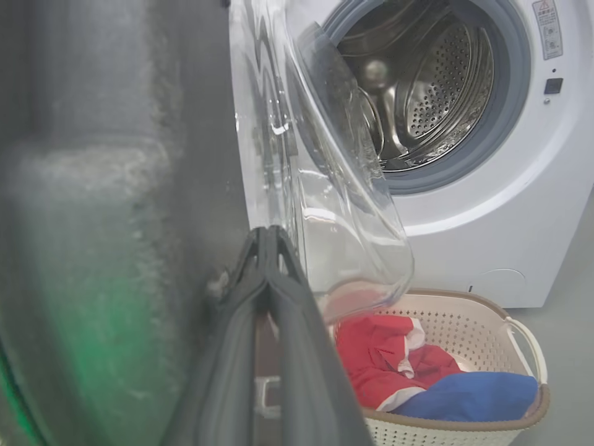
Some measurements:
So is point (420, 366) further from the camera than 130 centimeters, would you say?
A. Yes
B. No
B.
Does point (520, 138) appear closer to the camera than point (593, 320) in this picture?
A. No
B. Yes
B.
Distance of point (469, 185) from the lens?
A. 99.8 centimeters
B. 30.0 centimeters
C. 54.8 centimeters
C.
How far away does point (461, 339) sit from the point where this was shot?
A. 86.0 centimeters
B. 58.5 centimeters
B.
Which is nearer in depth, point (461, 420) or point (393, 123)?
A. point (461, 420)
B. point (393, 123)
A.
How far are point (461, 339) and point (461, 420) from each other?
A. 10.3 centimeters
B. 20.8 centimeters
B.
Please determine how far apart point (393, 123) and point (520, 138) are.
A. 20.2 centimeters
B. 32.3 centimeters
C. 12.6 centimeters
A.
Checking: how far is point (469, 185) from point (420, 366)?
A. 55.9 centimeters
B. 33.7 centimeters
B.
